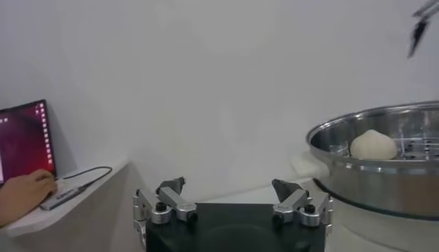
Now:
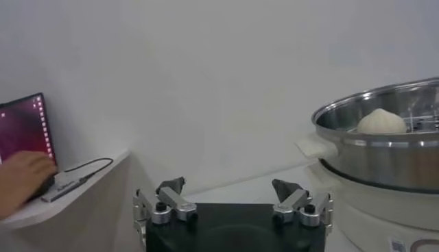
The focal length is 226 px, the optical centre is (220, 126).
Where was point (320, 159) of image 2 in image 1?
[313, 179]
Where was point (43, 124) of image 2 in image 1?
[45, 130]
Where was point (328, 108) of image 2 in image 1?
[323, 127]
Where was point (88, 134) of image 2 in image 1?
[88, 141]
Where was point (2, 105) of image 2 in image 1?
[4, 110]
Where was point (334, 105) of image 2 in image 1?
[328, 124]
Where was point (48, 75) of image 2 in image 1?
[52, 83]
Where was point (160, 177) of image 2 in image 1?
[157, 186]
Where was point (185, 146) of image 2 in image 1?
[183, 157]
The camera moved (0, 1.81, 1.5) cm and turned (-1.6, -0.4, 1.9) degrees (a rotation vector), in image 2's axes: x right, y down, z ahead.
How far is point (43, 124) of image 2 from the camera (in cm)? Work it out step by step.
Match in image 1: (45, 130)
Lens distortion: small
Without the rotation = (45, 130) rotated by (1.6, 0.4, -1.9) degrees = (48, 129)
Parallax in x = 48 - 43 = 5 px, too small to triangulate
Depth ≈ 68.3 cm
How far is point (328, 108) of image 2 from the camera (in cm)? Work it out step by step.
Match in image 1: (323, 127)
Lens distortion: small
Without the rotation = (323, 127) rotated by (1.6, 0.4, -1.9) degrees = (325, 117)
Parallax in y = 117 - 108 = 9 px, too small to triangulate
Depth ≈ 46.1 cm
